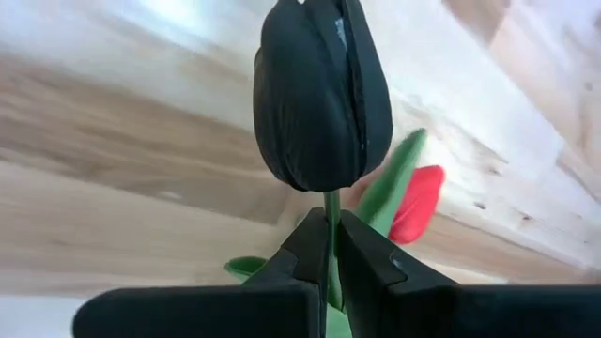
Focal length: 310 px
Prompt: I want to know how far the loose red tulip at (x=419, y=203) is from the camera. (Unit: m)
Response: 0.158 m.

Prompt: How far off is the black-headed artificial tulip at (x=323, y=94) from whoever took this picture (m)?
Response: 0.070 m.

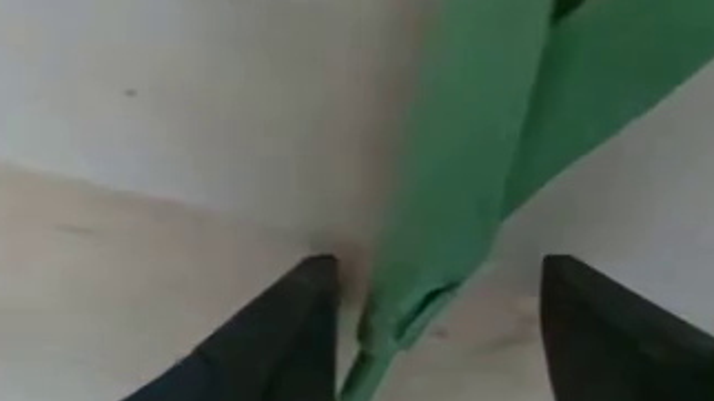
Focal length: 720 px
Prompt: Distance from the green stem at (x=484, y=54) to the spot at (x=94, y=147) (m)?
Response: 0.057 m.

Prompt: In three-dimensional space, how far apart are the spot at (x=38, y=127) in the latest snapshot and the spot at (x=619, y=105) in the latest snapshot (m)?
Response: 0.081 m.

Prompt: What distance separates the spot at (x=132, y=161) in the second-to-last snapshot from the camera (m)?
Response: 0.103 m.

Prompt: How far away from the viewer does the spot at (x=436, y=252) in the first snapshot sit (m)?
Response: 0.215 m.

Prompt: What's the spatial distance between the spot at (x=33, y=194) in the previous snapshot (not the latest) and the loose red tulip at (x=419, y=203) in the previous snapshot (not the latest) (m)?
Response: 0.158 m.

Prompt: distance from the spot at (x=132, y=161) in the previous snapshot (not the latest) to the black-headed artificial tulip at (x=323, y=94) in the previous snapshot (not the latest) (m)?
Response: 0.073 m.

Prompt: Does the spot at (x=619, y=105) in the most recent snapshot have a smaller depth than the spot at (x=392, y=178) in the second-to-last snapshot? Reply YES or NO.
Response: YES.

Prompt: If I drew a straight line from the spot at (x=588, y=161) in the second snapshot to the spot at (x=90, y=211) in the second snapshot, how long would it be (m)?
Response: 0.075 m.

